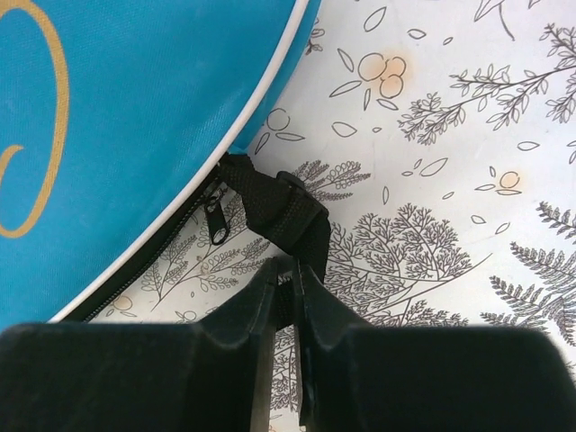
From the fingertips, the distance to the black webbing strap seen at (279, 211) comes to 1.2 inches.
